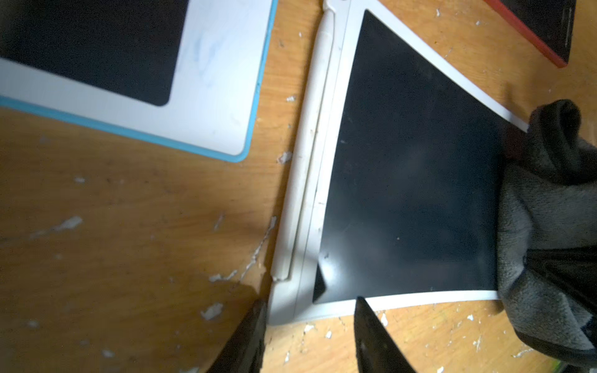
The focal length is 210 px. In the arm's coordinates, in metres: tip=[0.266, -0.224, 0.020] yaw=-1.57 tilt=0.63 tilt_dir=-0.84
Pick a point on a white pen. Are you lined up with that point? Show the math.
White pen: pixel (310, 128)
Where the gripper would land if it went straight down: (298, 299)
Error right in the picture: about 0.005 m
Error up in the picture: about 0.076 m
Picture right, in the arm's axes = (cos(yaw), sin(yaw)) = (cos(-1.57), sin(-1.57)) = (0.001, -1.000)
Picture up, in the arm's axes = (-sin(yaw), cos(yaw)) = (1.000, 0.001)
Move = error right * picture right + error up * picture up = 0.005 * (0.001, -1.000) + 0.076 * (1.000, 0.001) = (0.076, -0.005) m
Goal = tip + move = (0.266, -0.224) + (0.076, -0.005) = (0.342, -0.229) m
Distance to move = sqrt(0.076^2 + (-0.005)^2) = 0.076 m
Lined up (within 0.02 m)? 0.076 >= 0.02, so no
